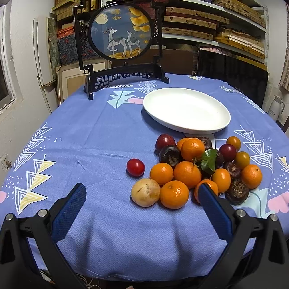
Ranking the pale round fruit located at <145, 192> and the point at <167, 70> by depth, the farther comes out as the point at <167, 70>.
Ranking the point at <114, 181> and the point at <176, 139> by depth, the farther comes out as the point at <176, 139>.
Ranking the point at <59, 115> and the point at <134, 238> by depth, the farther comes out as the point at <59, 115>.
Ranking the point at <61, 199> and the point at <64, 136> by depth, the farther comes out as the point at <64, 136>.
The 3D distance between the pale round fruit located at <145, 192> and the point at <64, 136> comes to 25.9 cm.
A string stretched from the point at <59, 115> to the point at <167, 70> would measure 119.0 cm.
